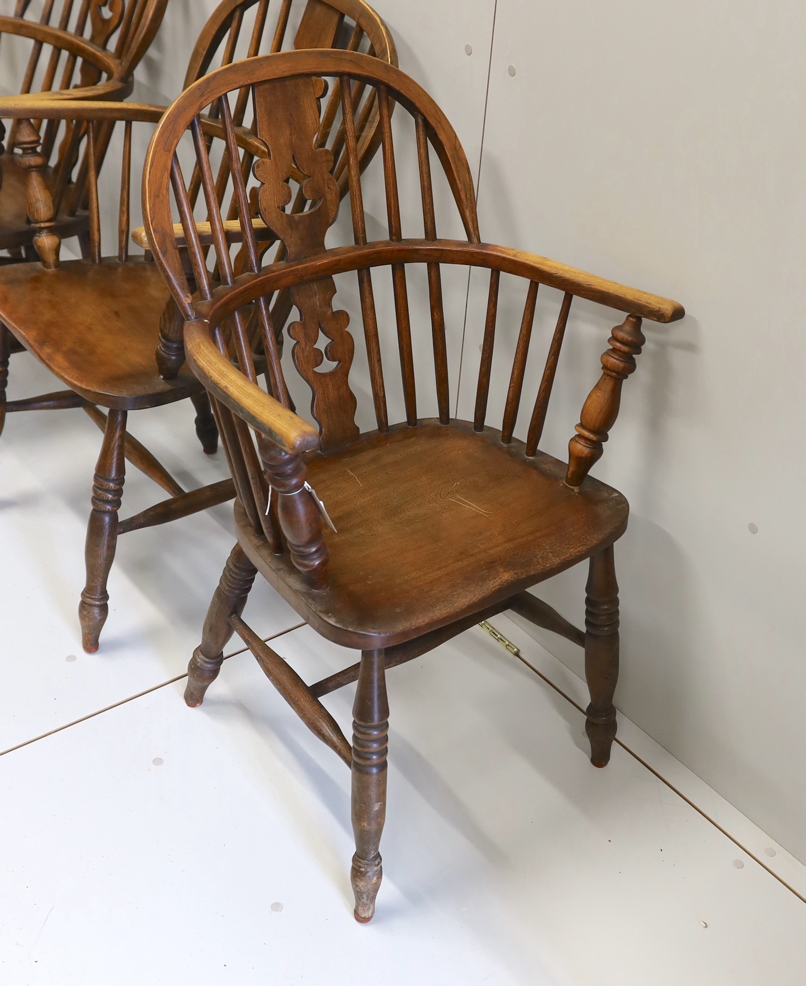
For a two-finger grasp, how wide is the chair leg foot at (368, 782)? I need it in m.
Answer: around 0.04 m
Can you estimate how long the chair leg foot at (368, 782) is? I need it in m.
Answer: around 0.35 m
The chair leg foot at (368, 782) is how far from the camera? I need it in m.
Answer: around 1.86 m
